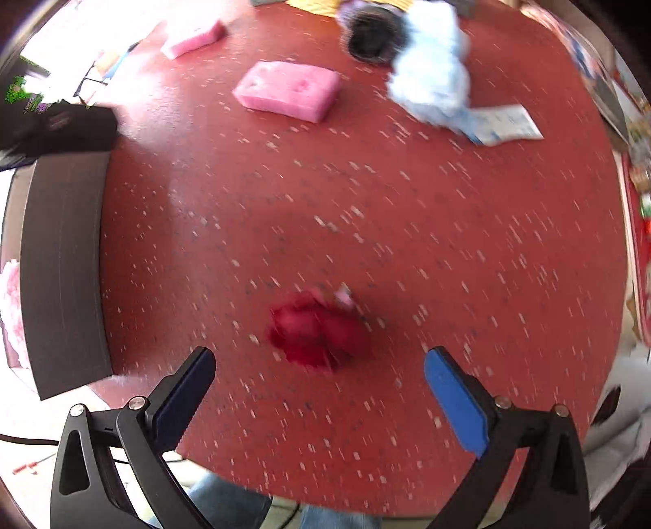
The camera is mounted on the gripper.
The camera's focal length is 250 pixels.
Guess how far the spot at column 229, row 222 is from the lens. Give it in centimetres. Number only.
16.2
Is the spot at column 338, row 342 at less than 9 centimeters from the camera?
No.
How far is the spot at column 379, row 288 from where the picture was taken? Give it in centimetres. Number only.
14.9
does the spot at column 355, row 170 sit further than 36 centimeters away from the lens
No.
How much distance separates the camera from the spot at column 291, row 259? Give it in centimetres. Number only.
15.6
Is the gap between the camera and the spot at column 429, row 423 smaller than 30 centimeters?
Yes.
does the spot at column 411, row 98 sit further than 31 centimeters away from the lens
No.
